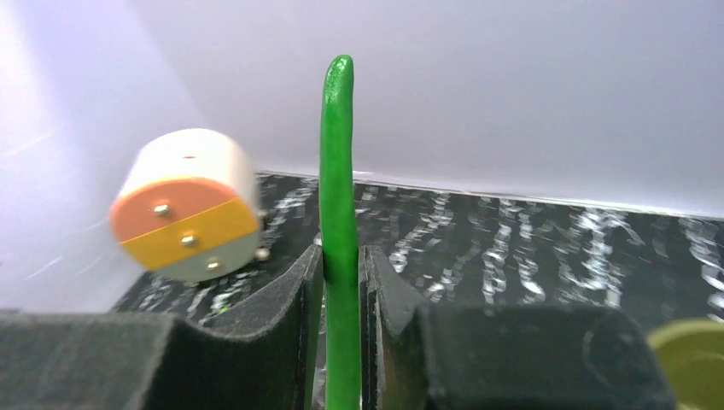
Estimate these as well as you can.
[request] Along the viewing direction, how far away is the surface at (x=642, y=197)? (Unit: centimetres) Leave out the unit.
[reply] 57.6
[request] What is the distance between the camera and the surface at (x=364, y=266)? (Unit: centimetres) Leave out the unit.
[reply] 13.0
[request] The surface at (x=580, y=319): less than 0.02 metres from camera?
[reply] no
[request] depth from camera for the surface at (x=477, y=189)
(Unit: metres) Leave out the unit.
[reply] 0.705
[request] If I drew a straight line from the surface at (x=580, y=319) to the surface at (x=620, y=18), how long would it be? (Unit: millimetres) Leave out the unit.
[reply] 546
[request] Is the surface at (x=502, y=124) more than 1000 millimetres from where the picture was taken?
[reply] no
